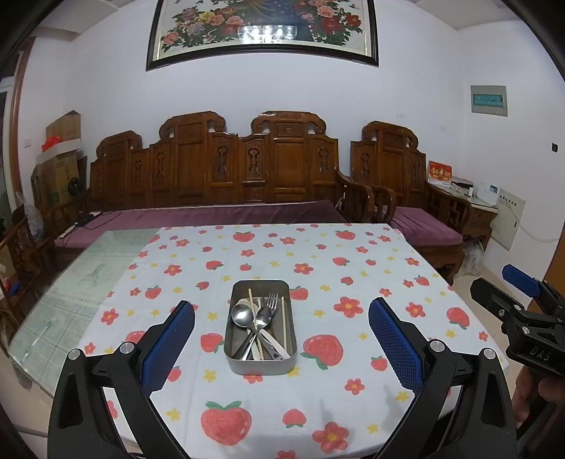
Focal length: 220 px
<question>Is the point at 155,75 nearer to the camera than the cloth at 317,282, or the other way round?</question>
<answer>The cloth at 317,282.</answer>
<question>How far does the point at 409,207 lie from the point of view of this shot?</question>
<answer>4.9 ft.</answer>
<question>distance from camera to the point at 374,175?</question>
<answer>4.9 ft.</answer>
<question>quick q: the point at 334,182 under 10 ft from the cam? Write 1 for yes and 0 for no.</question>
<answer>1</answer>
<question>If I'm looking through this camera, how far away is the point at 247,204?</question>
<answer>4.7 ft.</answer>
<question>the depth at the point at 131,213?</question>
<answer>4.4 ft.</answer>
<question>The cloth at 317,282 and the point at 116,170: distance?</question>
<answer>5.9 ft.</answer>
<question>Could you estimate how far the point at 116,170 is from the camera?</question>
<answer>4.4 ft.</answer>
